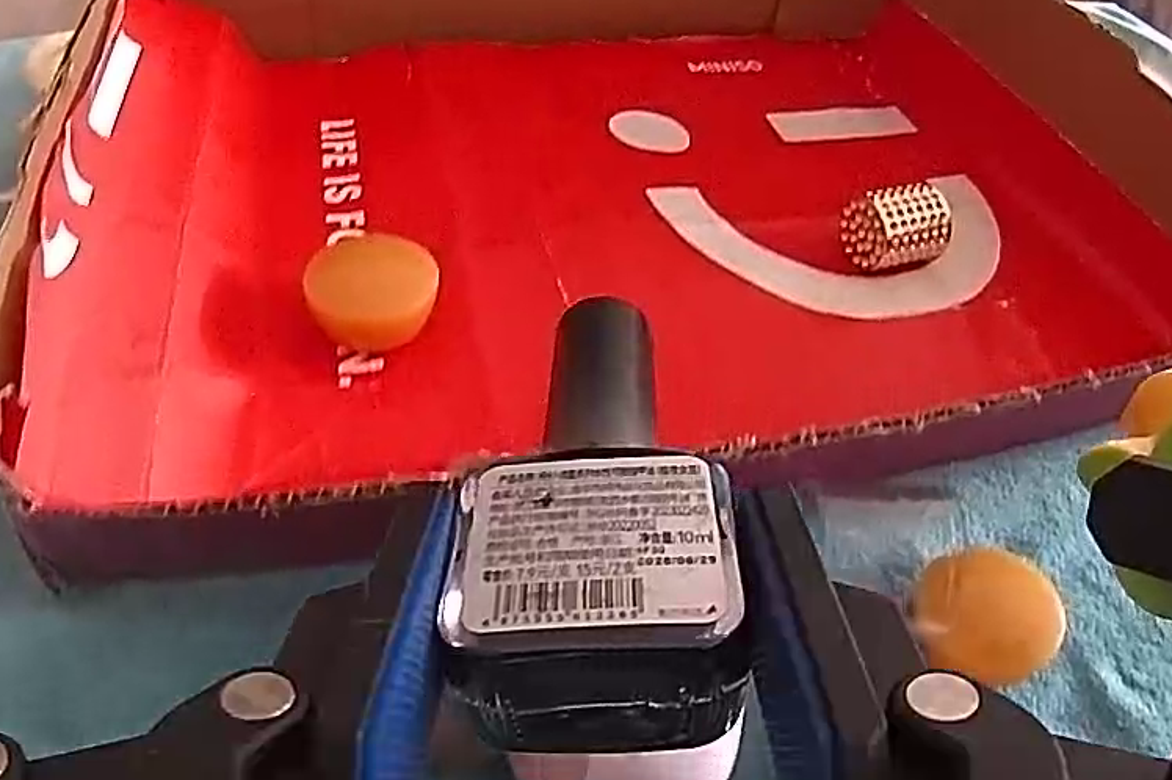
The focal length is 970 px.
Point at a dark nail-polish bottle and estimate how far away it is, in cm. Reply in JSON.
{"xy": [593, 599], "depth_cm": 10.1}
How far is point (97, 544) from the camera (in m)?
0.178
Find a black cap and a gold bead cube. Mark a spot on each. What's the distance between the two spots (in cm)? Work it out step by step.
Black cap: pixel (602, 370), depth ≈ 14.0 cm
Gold bead cube: pixel (893, 231), depth ≈ 30.2 cm
Difference across the image ≈ 9.9 cm
Depth difference = 30.2 - 14.0 = 16.2 cm
Straight-line distance = sqrt(difference across the image^2 + depth difference^2) = sqrt(9.9^2 + 16.2^2) = 19.0 cm
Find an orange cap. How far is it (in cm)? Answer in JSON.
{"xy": [372, 285], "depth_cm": 26.0}
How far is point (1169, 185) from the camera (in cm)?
29.8
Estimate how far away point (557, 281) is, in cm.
29.4
